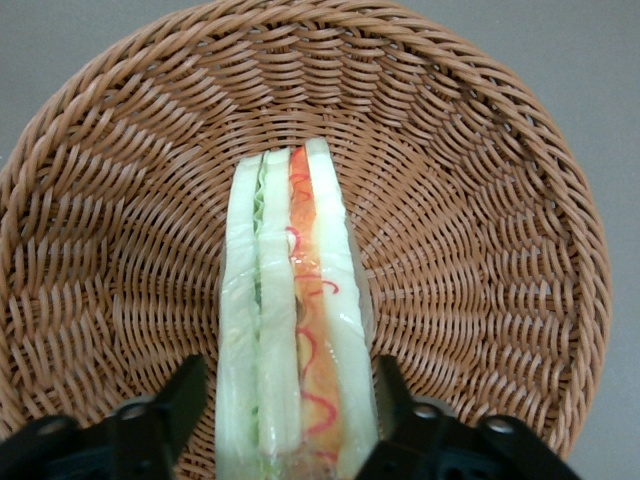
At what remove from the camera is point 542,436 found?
0.19 metres

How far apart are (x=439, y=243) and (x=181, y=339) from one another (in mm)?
155

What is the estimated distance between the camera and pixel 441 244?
0.22 metres

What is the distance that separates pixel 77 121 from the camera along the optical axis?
169 millimetres

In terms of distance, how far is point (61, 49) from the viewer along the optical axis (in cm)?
21.4

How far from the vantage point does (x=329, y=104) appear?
210 mm

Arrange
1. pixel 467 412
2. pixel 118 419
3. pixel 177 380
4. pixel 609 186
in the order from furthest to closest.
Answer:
pixel 609 186 > pixel 467 412 > pixel 177 380 > pixel 118 419

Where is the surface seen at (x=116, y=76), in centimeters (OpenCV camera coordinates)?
(-8.8, -7.2, 16.4)

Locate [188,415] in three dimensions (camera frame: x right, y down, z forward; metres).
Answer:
(-0.046, 0.059, 0.133)

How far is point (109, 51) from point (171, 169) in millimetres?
61

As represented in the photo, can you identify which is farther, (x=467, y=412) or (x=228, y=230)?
(x=467, y=412)

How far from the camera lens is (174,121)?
19.5 cm

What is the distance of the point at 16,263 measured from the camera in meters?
0.17

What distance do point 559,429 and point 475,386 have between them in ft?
0.15

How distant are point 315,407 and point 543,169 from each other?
14.7cm

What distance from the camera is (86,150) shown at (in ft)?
0.59

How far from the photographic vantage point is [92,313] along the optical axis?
0.21m

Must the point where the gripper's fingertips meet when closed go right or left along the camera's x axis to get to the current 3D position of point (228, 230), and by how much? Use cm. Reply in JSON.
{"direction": "left", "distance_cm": 2.6}

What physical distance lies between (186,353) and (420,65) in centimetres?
19.3

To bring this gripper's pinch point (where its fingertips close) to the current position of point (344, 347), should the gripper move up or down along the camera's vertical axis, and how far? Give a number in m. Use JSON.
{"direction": "up", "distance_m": 0.020}

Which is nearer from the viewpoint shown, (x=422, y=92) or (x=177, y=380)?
(x=177, y=380)

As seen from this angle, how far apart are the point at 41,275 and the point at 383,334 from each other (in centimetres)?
17.8

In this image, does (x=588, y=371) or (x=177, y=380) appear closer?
(x=177, y=380)

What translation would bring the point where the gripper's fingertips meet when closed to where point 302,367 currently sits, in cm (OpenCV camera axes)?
(0.6, -1.5, -4.4)

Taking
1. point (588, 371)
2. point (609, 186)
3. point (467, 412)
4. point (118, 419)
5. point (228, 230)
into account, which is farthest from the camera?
point (609, 186)

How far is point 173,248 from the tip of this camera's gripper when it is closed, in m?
0.10

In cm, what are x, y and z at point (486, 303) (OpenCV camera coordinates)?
(9.6, 3.4, 22.7)
